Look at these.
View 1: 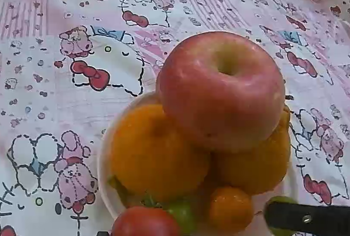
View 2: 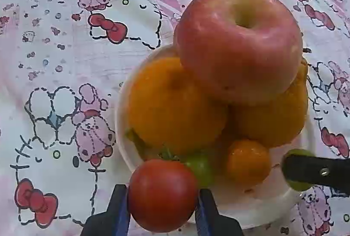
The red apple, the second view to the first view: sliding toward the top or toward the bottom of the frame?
Toward the bottom
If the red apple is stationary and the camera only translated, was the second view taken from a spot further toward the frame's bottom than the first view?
Yes
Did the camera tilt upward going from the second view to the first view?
Yes
